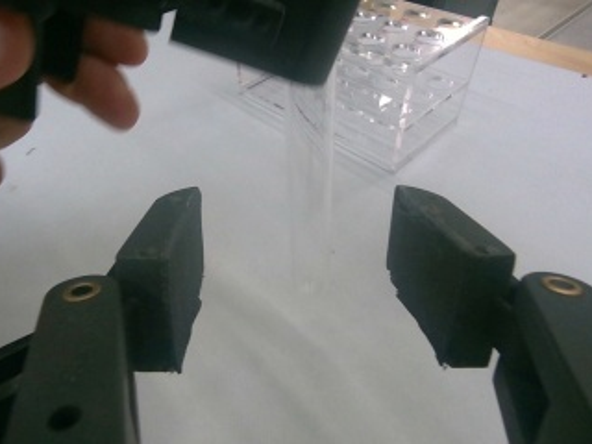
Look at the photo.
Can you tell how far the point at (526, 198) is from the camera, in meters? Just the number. 0.249
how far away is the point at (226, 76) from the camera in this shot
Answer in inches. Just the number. 14.0
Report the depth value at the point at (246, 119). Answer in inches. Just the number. 12.1
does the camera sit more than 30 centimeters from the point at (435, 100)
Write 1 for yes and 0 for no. 0
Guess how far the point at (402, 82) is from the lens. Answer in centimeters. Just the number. 22.5
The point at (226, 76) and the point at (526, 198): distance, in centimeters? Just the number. 25.4
